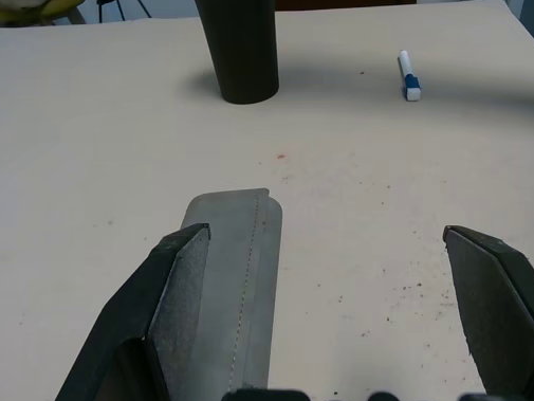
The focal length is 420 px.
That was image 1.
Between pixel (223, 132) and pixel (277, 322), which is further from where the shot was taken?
Pixel (223, 132).
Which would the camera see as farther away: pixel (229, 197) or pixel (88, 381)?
Pixel (229, 197).
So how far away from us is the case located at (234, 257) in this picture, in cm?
Around 20.9 cm.
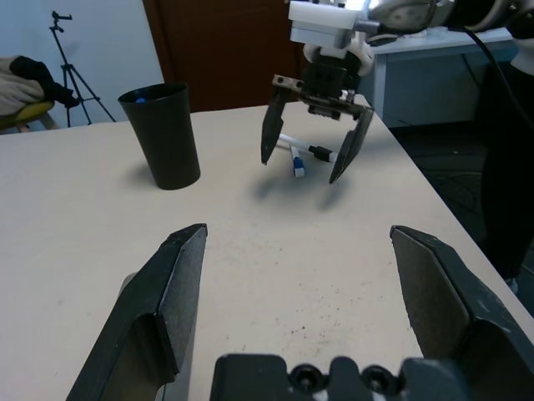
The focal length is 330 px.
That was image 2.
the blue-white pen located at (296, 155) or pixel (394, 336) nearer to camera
Pixel (394, 336).
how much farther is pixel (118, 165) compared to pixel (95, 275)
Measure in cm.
Around 20.0 cm.
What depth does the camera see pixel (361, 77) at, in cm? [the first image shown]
Around 41.1 cm.
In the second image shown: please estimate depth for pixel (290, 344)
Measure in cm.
Around 21.0 cm.
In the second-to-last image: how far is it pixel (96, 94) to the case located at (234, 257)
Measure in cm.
Around 34.2 cm.
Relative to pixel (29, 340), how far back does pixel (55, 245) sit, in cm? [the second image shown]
Around 9.8 cm.
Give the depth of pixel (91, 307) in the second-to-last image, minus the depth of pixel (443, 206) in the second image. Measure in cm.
-7.8 cm.
